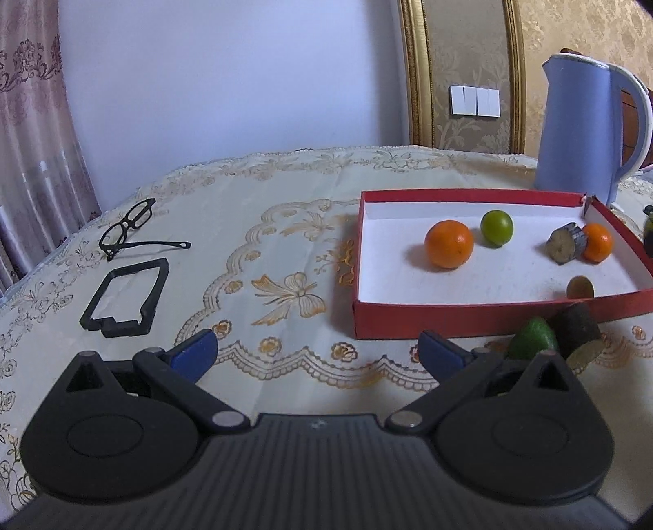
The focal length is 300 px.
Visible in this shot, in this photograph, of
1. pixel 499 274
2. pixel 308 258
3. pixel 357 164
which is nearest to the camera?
pixel 499 274

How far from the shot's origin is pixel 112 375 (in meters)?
0.069

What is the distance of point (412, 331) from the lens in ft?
0.619

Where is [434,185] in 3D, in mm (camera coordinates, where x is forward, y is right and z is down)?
(420, 172, -108)

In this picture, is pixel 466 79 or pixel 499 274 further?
pixel 466 79

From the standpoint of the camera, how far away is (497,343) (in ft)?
0.577

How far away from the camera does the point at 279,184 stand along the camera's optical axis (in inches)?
19.30

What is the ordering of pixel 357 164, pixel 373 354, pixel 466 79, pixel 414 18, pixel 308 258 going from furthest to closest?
pixel 466 79 > pixel 414 18 > pixel 357 164 > pixel 308 258 > pixel 373 354

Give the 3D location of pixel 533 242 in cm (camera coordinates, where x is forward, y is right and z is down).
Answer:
(26.4, 22.8, -1.6)

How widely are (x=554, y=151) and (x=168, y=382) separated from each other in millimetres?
504

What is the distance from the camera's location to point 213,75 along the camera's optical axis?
0.802m

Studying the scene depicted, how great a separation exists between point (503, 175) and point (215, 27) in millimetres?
911

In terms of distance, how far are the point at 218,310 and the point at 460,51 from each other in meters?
0.918

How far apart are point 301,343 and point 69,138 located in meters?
1.277

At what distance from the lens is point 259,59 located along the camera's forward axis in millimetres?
781

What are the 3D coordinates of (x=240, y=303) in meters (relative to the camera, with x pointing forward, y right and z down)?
(0.248, -0.065, 0.038)

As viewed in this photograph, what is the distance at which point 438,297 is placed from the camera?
0.734 feet

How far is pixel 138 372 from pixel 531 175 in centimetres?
60.1

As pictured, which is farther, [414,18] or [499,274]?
[414,18]

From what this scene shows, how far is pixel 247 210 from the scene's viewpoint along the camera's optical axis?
0.414m

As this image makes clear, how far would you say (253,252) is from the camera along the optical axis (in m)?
0.315

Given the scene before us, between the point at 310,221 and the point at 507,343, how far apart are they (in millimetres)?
254
